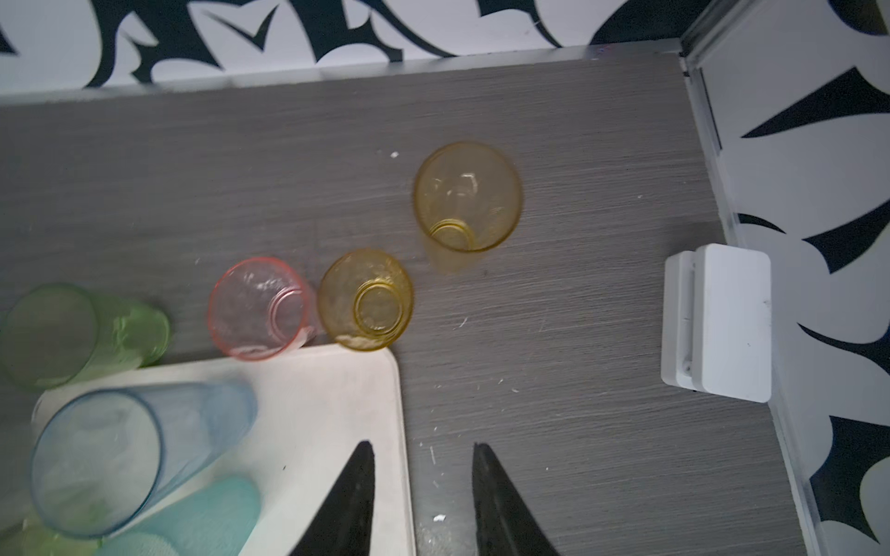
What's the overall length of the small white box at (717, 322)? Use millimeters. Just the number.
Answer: 141
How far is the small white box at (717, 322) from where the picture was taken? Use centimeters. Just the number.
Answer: 31.2
